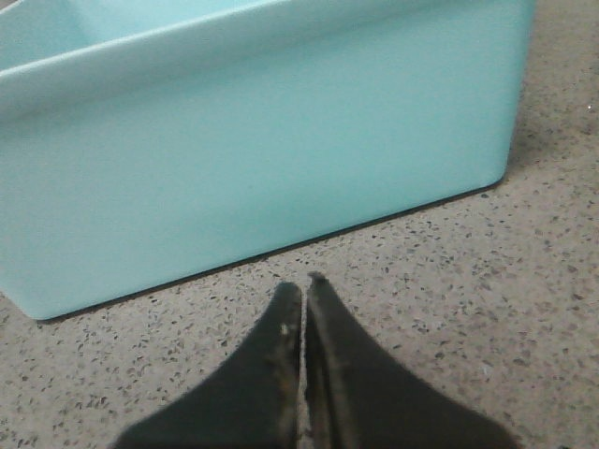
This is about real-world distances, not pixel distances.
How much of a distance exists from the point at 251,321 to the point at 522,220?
119 mm

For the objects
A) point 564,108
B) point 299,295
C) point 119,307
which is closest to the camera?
point 299,295

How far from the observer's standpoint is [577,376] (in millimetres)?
138

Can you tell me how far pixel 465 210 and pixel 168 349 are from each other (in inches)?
5.38

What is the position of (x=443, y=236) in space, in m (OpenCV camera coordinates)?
(0.060, 0.013, 0.195)

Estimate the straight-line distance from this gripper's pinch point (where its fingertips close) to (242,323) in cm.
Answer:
6.6

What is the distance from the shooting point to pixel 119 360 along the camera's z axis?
17.5cm

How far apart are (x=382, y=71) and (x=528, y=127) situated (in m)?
0.129

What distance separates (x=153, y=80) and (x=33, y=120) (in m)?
0.039

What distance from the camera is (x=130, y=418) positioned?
155 mm

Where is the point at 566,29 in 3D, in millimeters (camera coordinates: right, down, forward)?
(200, -132, 349)

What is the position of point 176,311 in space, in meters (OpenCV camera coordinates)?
(-0.051, 0.043, 0.190)

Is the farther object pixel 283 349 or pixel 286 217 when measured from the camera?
pixel 286 217

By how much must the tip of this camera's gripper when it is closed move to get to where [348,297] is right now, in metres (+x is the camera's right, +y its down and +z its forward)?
(0.019, 0.003, 0.062)

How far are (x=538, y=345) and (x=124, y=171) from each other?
14.8cm

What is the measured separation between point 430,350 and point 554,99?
188mm

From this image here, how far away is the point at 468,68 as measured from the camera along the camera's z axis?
0.168 metres

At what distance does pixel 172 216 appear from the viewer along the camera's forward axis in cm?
17.6

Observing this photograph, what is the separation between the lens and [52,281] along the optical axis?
0.181 metres

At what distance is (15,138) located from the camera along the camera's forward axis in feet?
0.477

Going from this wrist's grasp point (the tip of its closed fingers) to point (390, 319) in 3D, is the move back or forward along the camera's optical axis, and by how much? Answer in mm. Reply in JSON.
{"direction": "forward", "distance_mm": 50}

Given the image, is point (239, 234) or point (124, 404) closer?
point (124, 404)

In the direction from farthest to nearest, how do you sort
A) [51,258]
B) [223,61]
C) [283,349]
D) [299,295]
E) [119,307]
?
[119,307], [51,258], [223,61], [299,295], [283,349]

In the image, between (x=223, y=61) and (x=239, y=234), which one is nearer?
(x=223, y=61)

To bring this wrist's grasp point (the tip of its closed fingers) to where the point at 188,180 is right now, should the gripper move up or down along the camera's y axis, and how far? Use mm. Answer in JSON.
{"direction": "up", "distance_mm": 42}

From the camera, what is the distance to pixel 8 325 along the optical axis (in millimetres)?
202

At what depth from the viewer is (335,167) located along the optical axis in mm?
181
